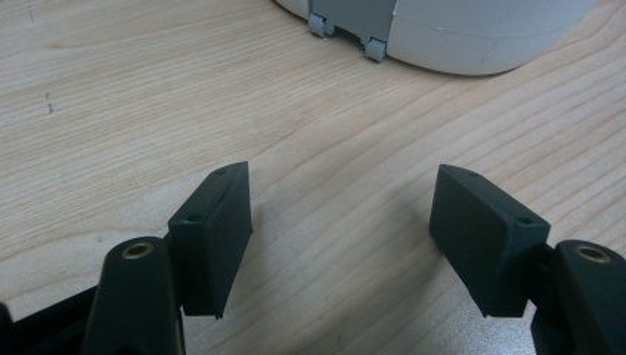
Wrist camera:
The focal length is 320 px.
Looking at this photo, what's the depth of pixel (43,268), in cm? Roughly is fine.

The camera is 10 cm from pixel (43,268).

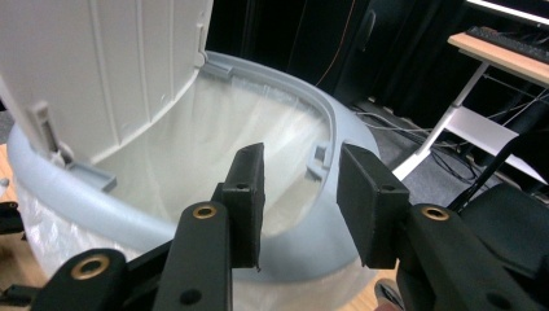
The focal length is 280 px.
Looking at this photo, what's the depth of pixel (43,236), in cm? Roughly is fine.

The camera is 13 cm from pixel (43,236).

